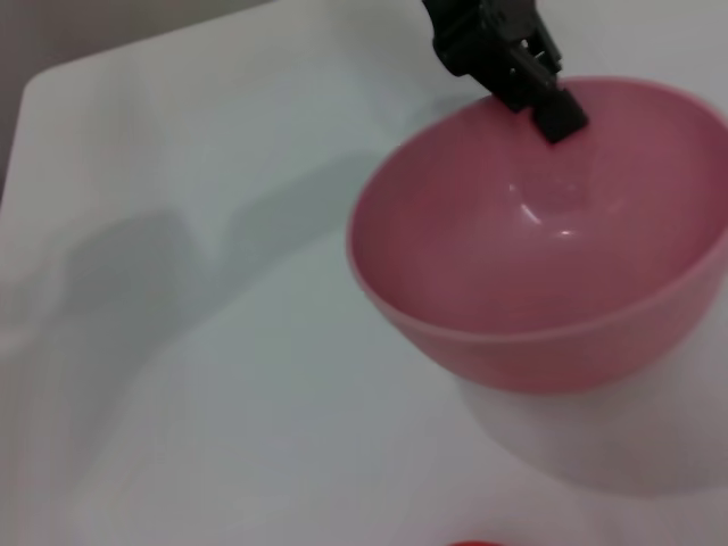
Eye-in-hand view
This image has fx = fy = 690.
Question: Please identify which of point (609,518) and point (223,198) is nearest the camera.
Options: point (609,518) | point (223,198)
Answer: point (609,518)

Question: Point (191,94) vs point (123,191): is the first one farther from the camera?
Options: Yes | No
Answer: Yes

Question: Estimate the camera's range to point (148,170).
Options: 49.8 cm | 5.6 cm | 24.0 cm | 11.6 cm
Answer: 49.8 cm

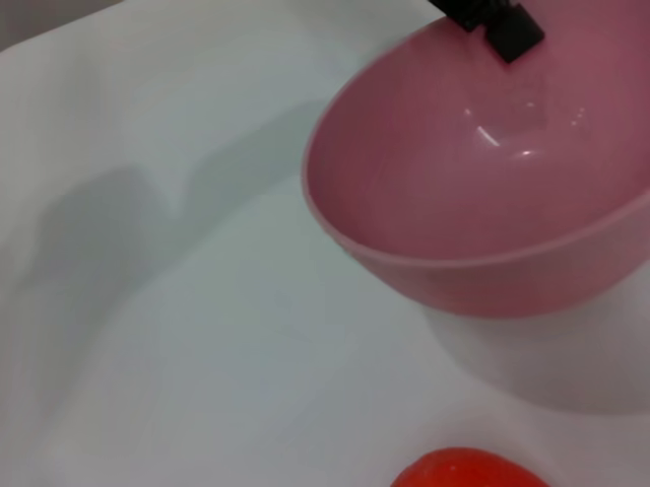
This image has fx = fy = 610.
Question: Please identify which of point (263,167) and point (258,454) is nearest the camera.
Options: point (258,454) | point (263,167)
Answer: point (258,454)

Question: Point (351,269) vs point (431,424): is the first one farther from the camera?
Options: No | Yes
Answer: Yes

Question: Estimate the camera's range to point (159,289).
Options: 34.1 cm | 65.3 cm
Answer: 34.1 cm

